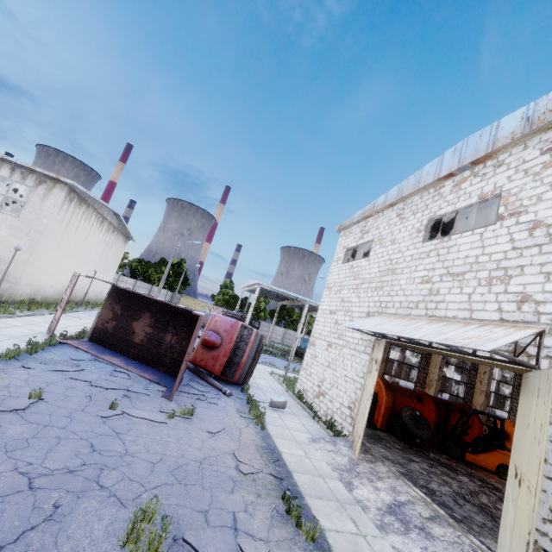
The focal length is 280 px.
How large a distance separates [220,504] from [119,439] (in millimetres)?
2853

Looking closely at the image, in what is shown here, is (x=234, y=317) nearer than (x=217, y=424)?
No

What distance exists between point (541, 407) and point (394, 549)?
415 cm

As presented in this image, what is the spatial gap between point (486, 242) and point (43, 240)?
22.4 meters

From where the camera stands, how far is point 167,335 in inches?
497

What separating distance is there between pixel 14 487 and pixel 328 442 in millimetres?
8894

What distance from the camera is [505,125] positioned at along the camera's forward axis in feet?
28.7

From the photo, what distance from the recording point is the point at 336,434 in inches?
438

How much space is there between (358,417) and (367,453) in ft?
3.95

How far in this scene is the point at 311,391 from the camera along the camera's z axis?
15.2 meters

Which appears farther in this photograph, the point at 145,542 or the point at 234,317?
the point at 234,317

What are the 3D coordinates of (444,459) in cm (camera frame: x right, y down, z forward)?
(728, 791, 1191)

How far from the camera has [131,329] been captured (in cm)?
1312

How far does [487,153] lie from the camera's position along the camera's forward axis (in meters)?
9.09

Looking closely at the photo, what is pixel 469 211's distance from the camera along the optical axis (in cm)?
1318

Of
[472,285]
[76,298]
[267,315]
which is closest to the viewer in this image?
[472,285]

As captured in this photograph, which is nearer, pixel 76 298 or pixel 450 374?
pixel 76 298

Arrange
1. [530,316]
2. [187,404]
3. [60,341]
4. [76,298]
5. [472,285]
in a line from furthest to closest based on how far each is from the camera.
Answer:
[76,298], [60,341], [187,404], [472,285], [530,316]

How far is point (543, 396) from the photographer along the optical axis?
14.5 ft

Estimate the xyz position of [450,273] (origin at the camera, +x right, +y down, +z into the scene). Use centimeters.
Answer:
(579, -7, 916)

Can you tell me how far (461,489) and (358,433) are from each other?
3.65 m

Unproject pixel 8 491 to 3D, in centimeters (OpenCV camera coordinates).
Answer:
(-406, 326, 418)

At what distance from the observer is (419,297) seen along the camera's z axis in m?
10.1
